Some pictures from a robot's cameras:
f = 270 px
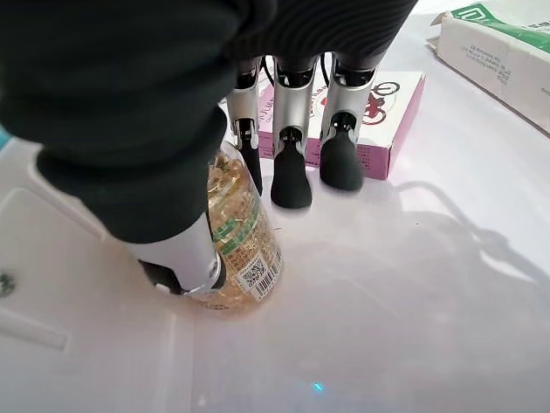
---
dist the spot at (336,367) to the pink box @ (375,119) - 4.5 inches.
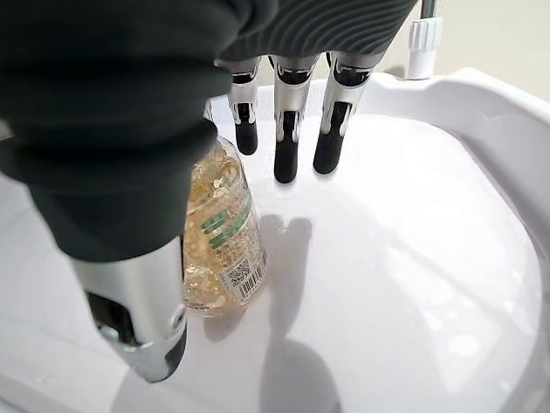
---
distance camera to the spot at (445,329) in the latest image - 3.8 inches.
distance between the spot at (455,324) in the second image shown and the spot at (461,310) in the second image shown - 0.3 inches.
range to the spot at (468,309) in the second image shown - 4.0 inches.
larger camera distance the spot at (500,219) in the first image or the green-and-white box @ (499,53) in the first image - The green-and-white box @ (499,53) in the first image.
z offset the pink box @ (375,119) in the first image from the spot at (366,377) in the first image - 1.7 inches.
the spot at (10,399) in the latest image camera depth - 3.3 inches.
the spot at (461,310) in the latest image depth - 4.0 inches.
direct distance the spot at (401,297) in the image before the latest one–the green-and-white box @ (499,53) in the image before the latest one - 5.5 inches.
